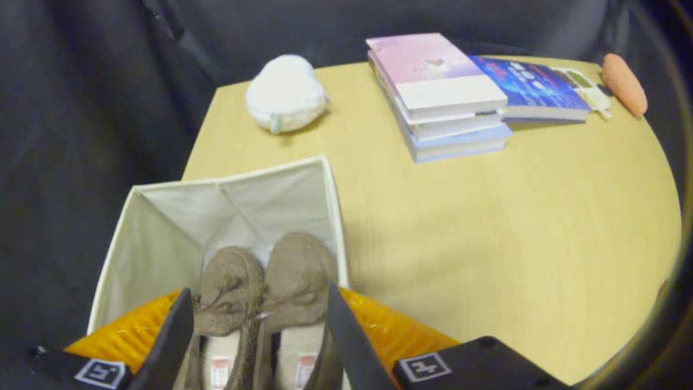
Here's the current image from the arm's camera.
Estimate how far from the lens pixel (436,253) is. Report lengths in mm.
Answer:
It's 361 millimeters away.
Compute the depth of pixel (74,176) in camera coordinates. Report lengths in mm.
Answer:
Close to 359 millimeters.
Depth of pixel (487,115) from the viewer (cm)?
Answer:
Roughly 41.6 centimeters from the viewpoint.
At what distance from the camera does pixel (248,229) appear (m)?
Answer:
Maybe 0.303 meters.
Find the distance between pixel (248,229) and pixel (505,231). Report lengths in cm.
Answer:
About 33.5 centimeters, straight-line.
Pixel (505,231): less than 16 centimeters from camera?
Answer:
No.
